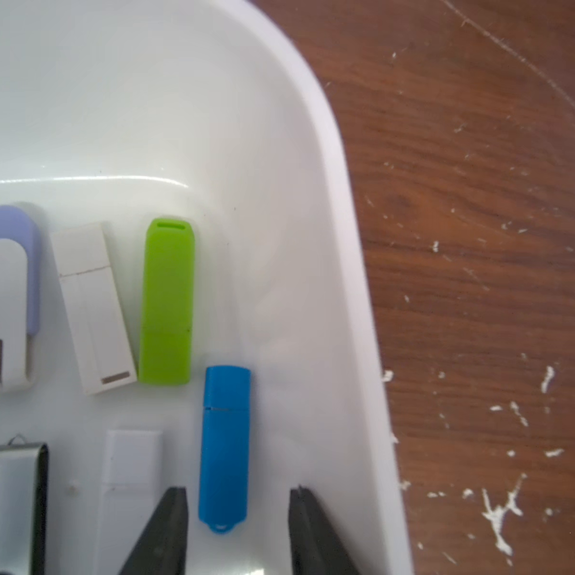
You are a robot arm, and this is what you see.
Edge to edge, the green plastic stick spans 2 cm.
Measured from the camera, the green plastic stick is 12 cm away.
The Euclidean distance from the frosted usb flash drive near x=8, y=248 to the blue usb flash drive near x=225, y=420 measures 9 cm.
The distance between the camera and the blue usb flash drive near x=225, y=420 comes out to 11 cm.
